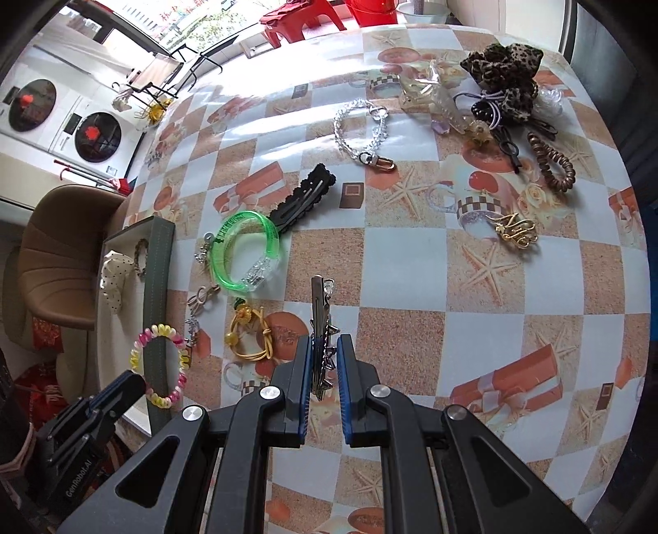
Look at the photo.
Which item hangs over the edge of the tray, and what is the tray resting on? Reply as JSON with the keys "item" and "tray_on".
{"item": "beaded bracelet", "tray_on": "table"}
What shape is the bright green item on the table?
It is a round ring, open in the middle.
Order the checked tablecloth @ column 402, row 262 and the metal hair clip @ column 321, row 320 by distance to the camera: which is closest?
The metal hair clip
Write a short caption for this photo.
Hair accessories and bracelets on a patterned table
